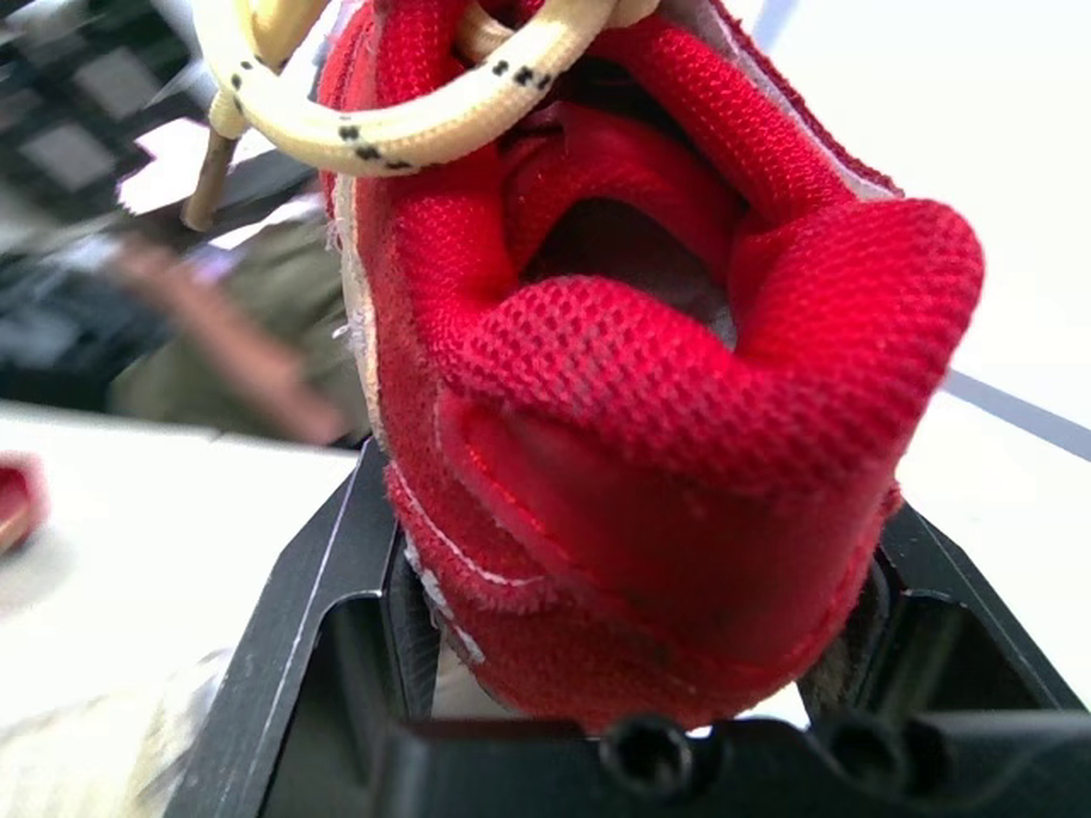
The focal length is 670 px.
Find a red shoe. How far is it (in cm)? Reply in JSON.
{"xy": [641, 498], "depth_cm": 5.3}
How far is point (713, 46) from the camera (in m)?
0.063
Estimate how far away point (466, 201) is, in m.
0.060
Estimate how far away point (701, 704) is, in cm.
6.2
